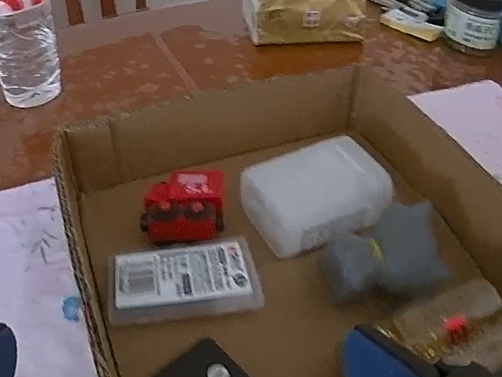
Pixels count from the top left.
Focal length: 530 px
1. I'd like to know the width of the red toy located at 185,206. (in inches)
That'd be about 2.0 inches.
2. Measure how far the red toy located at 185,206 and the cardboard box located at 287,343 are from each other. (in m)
Roughly 0.108 metres.
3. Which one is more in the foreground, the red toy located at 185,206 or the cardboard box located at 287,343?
The cardboard box is nearer the lens.
